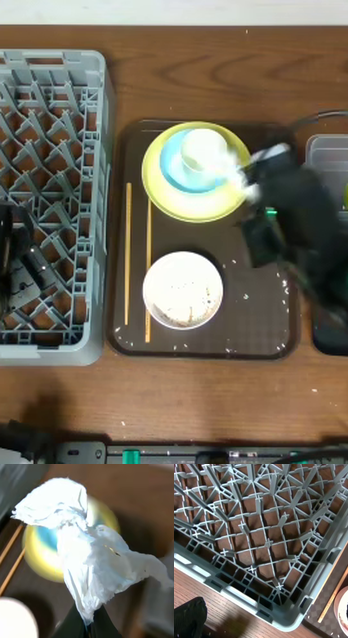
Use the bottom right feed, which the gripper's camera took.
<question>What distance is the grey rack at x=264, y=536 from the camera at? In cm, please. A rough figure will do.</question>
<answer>35 cm</answer>
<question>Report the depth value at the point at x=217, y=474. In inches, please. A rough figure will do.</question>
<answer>14 in</answer>
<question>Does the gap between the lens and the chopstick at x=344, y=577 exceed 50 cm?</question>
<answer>no</answer>
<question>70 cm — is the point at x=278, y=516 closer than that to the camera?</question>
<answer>yes</answer>
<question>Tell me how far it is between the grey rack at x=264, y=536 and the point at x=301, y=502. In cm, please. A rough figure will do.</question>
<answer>11 cm</answer>
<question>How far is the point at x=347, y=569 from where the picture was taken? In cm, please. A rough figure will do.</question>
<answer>34 cm</answer>
